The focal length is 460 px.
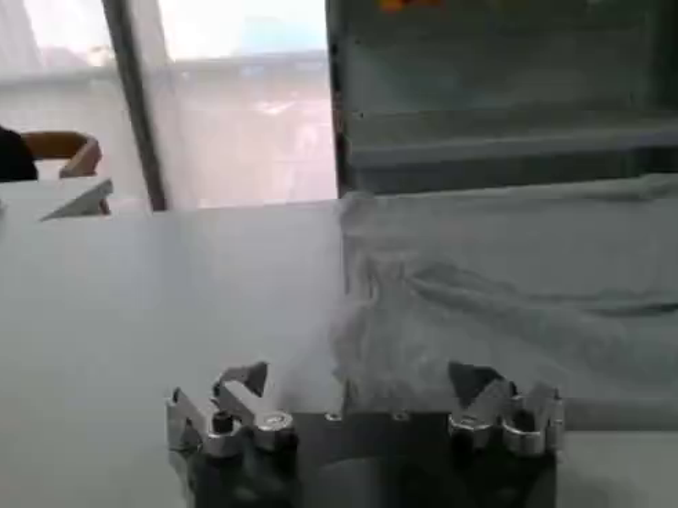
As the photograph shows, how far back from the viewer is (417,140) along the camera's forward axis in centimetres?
107.5

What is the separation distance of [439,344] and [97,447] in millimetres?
177

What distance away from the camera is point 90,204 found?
62.7cm

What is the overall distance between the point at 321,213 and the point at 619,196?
295mm

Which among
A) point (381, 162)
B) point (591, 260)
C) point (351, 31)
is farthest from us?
point (351, 31)

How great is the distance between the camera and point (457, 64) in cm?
129.8

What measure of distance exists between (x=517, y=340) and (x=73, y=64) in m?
1.78

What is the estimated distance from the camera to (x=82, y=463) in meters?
0.19

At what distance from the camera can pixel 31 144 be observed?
1491 millimetres

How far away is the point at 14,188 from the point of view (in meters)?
0.66

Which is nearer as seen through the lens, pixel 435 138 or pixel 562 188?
pixel 562 188

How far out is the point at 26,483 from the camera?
0.18 metres

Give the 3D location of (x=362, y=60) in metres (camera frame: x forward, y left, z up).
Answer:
(1.290, -0.066, 0.547)

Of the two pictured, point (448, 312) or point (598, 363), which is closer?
point (598, 363)

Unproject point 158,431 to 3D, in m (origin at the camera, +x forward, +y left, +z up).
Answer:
(0.208, 0.084, -0.082)

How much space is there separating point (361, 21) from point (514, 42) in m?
0.43

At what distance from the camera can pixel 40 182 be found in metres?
0.68

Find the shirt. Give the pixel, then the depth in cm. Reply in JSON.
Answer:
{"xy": [551, 304], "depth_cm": 28.4}
